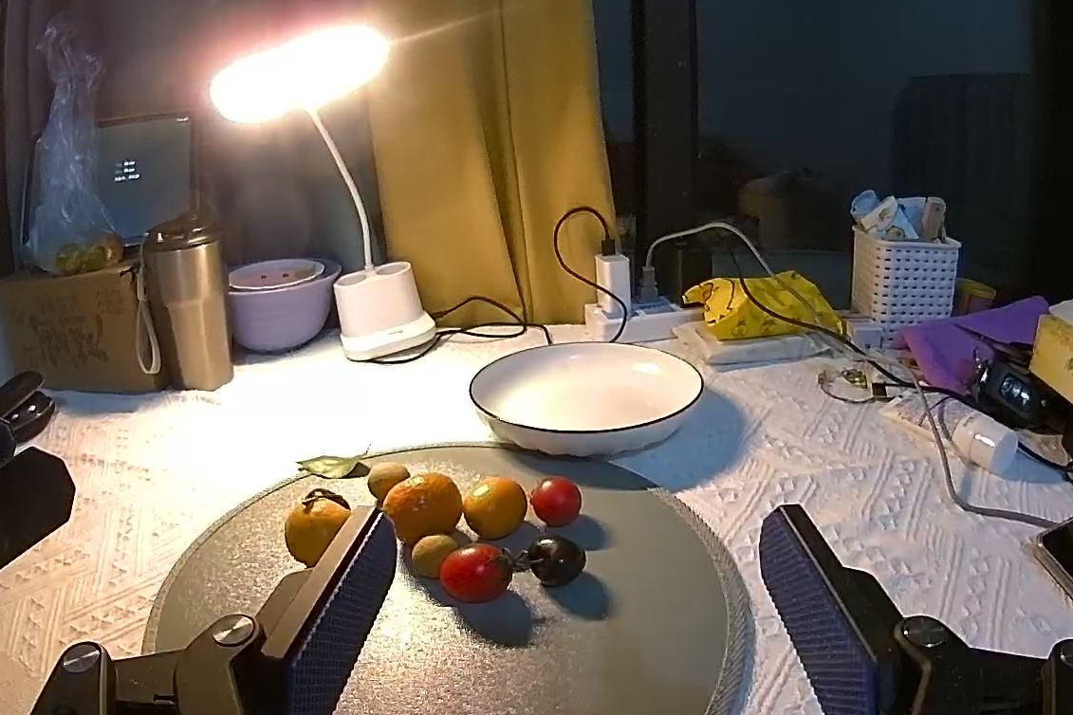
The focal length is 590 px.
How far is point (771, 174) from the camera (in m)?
0.686
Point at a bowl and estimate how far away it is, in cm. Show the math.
Pixel: (586, 399)
Edge pixels: (473, 404), (702, 394)
Size in the image = √((702 − 473)² + (404 − 394)²) = 229 px
True size ≈ 17.2 cm
Distance from the camera = focal length × true size / size in the image = 590 × 17.2 / 229 = 44.3 cm
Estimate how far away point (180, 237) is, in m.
0.439
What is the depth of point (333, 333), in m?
0.649
